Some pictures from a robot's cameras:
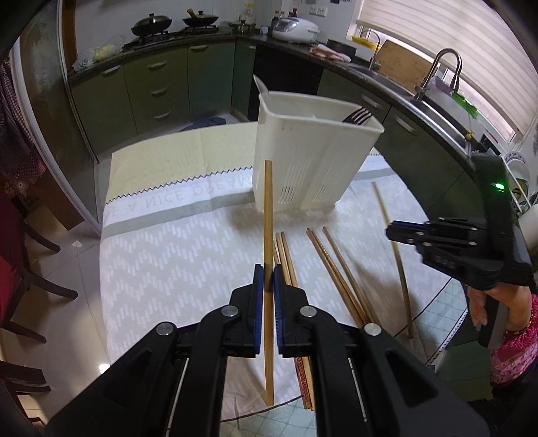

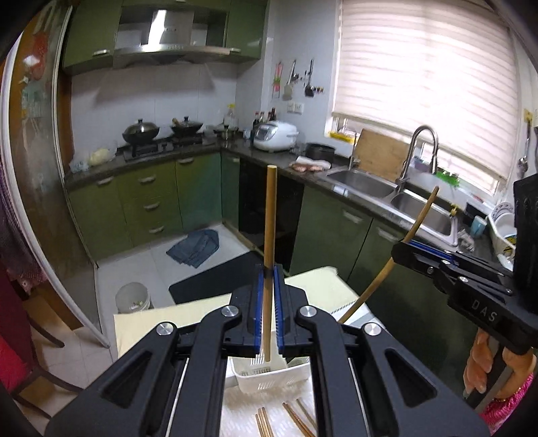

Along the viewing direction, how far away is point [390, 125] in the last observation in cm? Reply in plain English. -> 110.6 centimeters or so.
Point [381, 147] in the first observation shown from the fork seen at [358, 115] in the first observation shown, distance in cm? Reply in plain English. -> roughly 73.7 centimeters
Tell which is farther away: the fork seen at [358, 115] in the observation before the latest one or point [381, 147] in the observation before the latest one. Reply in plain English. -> Point [381, 147] in the observation before the latest one is deeper.
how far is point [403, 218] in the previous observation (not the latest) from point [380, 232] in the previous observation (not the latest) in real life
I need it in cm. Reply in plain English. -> I'd say 8.4 centimeters.
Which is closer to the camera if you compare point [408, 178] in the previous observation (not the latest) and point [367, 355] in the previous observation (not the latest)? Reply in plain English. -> It's point [367, 355] in the previous observation (not the latest).
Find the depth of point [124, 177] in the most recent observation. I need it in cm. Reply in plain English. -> I'd estimate 119.3 centimeters.
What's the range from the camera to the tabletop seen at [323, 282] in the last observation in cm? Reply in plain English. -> Roughly 55.0 centimeters.
